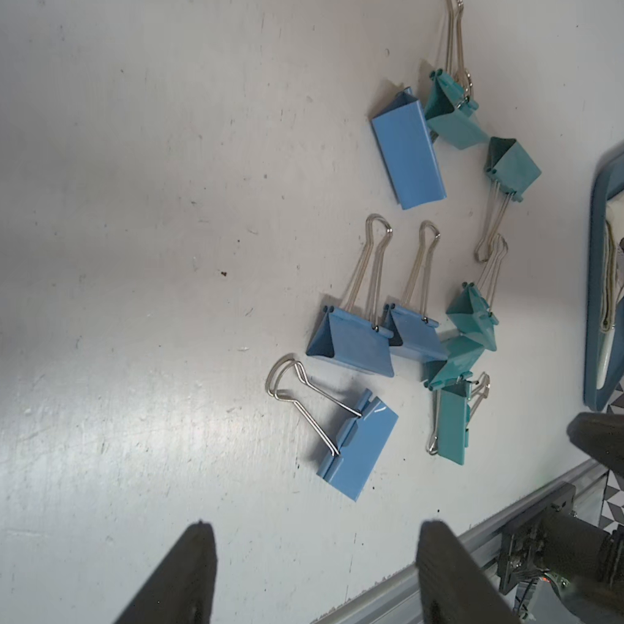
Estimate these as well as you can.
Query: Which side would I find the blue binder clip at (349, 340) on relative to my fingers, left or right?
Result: right
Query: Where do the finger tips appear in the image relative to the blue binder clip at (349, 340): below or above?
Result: below
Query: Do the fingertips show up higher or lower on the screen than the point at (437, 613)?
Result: higher
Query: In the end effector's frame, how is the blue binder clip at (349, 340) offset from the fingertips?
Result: 2.8 cm right, 2.6 cm down and 11.9 cm forward
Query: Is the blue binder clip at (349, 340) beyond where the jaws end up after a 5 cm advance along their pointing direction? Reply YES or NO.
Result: YES
